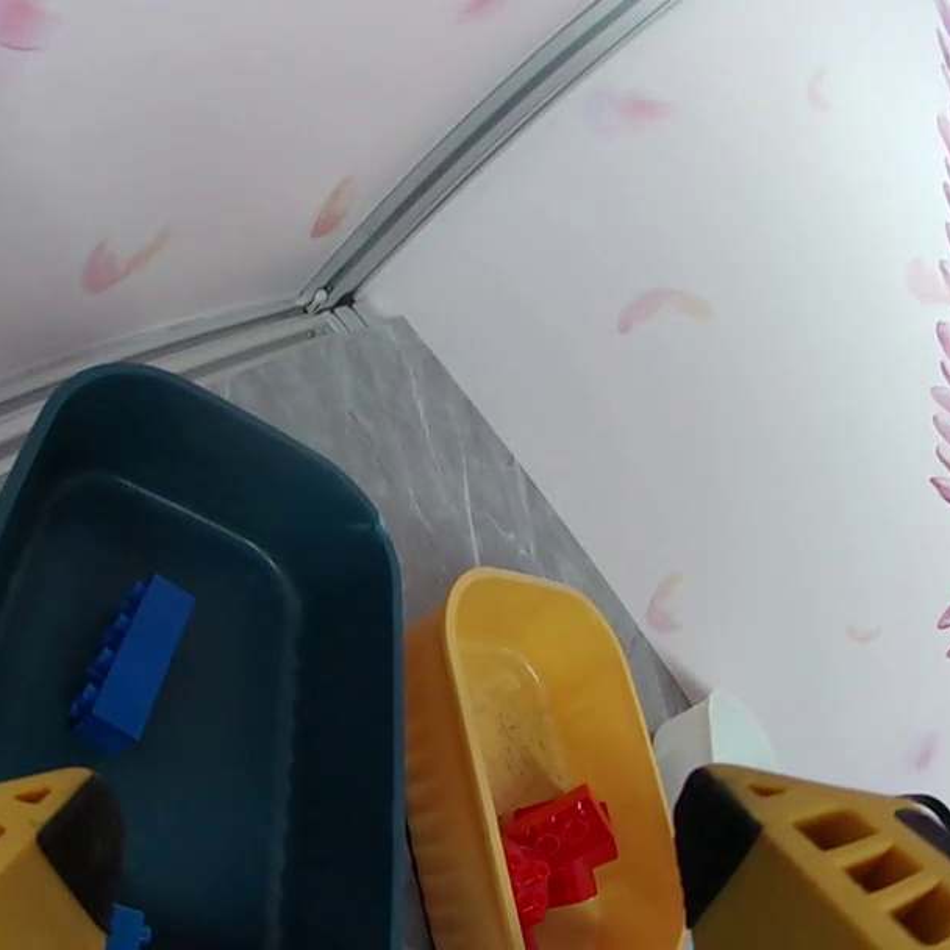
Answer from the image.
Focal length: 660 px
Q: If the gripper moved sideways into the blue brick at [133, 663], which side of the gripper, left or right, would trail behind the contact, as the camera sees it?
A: Right
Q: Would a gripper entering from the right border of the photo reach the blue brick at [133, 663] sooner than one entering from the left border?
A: No
